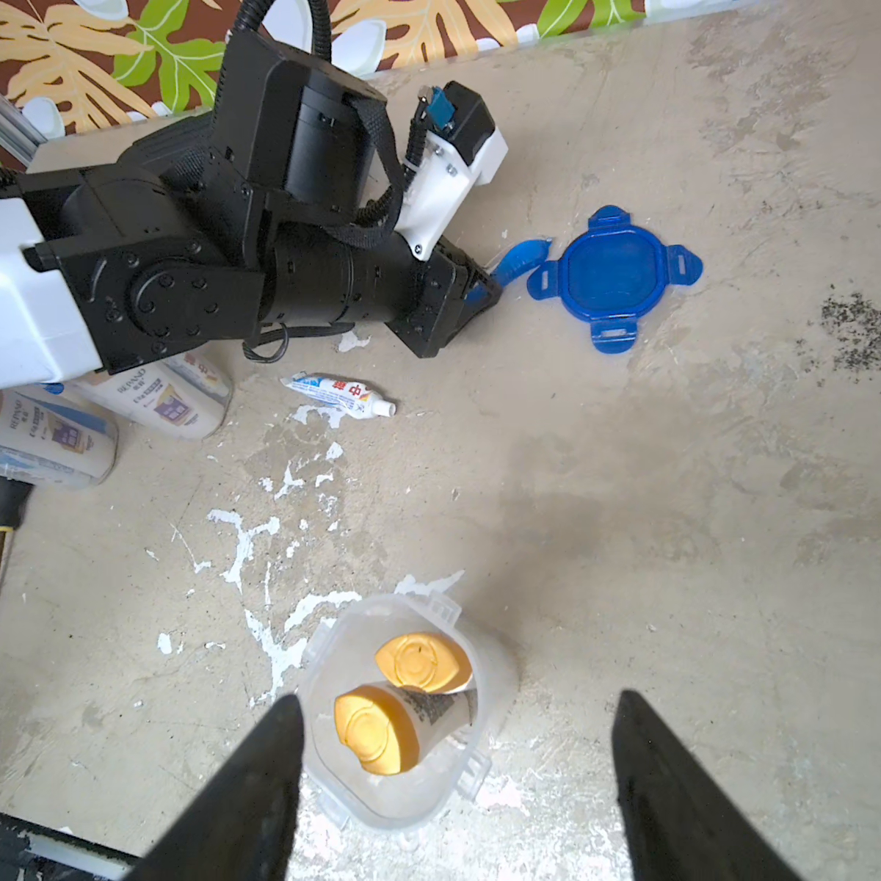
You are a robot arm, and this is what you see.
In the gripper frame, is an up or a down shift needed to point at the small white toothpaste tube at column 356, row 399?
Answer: down
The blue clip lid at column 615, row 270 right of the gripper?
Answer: yes
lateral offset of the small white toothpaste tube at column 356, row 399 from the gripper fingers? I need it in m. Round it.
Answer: left by 0.08 m
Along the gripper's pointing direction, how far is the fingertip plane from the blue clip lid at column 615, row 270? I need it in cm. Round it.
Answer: 35 cm
